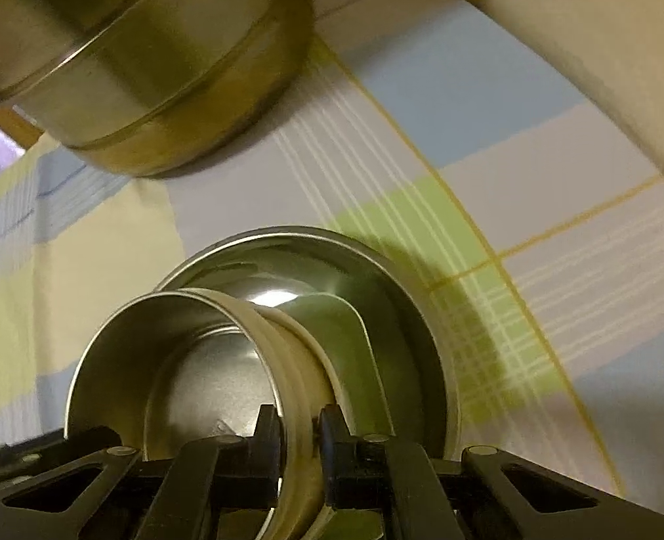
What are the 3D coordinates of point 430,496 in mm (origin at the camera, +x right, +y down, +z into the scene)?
(17, 37, 73)

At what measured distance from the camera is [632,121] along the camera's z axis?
0.259m

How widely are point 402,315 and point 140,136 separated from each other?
0.757 feet

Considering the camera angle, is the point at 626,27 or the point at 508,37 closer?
the point at 626,27

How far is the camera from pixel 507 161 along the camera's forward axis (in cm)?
28.3

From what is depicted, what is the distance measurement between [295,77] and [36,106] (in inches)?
8.18

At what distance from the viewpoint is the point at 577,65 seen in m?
0.285

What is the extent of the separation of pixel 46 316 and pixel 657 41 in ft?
1.611

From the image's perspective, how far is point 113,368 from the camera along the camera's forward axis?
18.3 centimetres

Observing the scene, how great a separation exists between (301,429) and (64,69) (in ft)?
0.909

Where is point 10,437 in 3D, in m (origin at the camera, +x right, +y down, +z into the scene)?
(-0.277, 0.143, 0.343)

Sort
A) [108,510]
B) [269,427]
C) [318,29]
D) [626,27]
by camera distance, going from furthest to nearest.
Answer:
1. [318,29]
2. [626,27]
3. [269,427]
4. [108,510]

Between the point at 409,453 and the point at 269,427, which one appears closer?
the point at 409,453

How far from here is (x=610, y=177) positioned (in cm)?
25.3

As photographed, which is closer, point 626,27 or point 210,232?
point 626,27

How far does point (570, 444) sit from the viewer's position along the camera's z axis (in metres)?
0.205

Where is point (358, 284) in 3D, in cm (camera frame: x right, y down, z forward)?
(1.4, 0.7, 25.1)

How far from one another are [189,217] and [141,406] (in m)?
0.200

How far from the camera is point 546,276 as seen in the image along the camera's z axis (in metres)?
0.245

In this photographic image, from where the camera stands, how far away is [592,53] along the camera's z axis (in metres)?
0.260

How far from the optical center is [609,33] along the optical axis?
0.231 meters

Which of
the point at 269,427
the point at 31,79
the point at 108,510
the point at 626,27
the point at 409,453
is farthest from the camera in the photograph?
the point at 31,79

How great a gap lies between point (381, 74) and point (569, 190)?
0.169 meters
